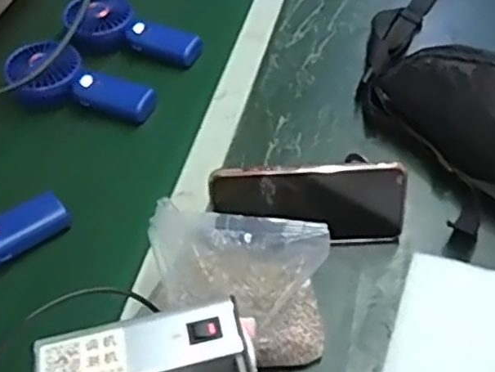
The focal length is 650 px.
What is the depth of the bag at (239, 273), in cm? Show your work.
Opposite edges: (150, 250), (330, 250)
Physical span ≈ 14.4 cm
Span in pixels = 330 − 150 = 180 px
Distance from the camera = focal length × physical span / span in pixels = 650 × 14.4 / 180 = 52.0 cm
